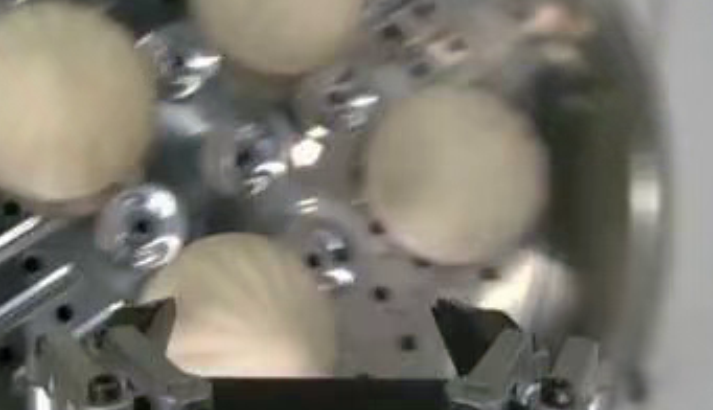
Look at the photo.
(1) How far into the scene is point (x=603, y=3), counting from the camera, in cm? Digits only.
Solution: 28.4
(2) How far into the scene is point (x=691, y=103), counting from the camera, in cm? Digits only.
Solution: 50.2
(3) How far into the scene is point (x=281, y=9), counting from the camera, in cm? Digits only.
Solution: 27.8
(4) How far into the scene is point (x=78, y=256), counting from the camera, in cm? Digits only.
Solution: 30.1
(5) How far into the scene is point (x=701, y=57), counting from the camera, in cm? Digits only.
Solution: 50.3
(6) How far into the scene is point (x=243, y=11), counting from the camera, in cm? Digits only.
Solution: 27.9
